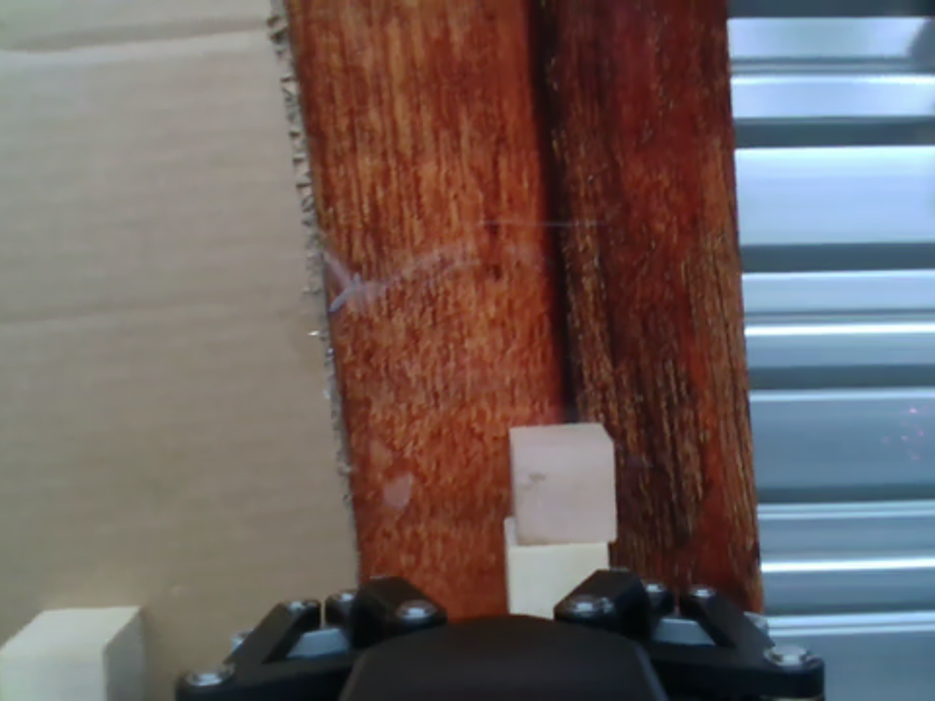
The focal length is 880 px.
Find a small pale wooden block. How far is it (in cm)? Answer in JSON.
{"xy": [71, 661], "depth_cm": 24.6}
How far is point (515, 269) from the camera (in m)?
0.281
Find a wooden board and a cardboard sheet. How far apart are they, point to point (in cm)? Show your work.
Wooden board: at (413, 67), depth ≈ 27.3 cm
Cardboard sheet: at (113, 464), depth ≈ 27.3 cm
Gap in the image plane ≈ 15.4 cm
Depth gap = 27.3 − 27.3 = 0.0 cm
Straight-line distance = √(gap in the image plane² + depth gap²) = √(15.4² + 0.0²) = 15.4 cm
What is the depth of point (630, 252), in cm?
28.1
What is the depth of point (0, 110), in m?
0.262
